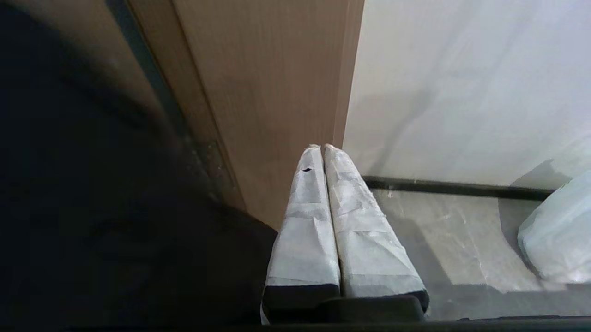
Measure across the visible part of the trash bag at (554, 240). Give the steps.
Actual size ≈ 20.4 cm
Edge pixels: (554, 192), (554, 282)
Size in pixels = 282 - 192 = 90 px
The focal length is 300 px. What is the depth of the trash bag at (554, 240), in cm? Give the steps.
Depth = focal length × actual size / size in pixels = 300 × 20.4 / 90 = 68.0 cm
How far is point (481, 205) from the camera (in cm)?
81.5
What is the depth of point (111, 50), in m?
0.32
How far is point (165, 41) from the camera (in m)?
0.35
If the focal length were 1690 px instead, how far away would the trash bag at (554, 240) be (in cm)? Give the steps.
Depth = focal length × actual size / size in pixels = 1690 × 20.4 / 90 = 383.1 cm
